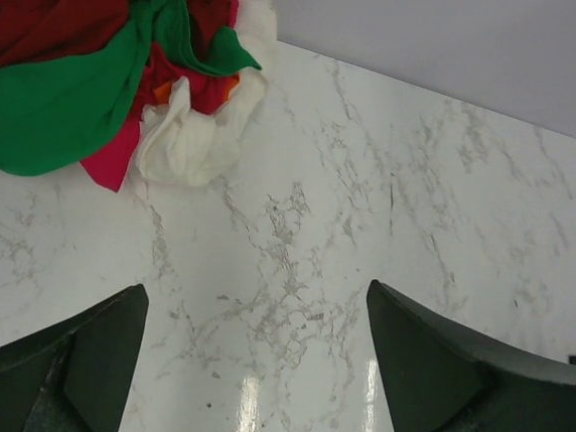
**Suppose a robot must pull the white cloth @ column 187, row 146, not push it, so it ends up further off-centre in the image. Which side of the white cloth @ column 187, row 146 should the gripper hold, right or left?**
Left.

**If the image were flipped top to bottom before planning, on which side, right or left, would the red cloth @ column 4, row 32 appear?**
Left.

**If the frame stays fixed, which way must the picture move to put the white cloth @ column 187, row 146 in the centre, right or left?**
Right.

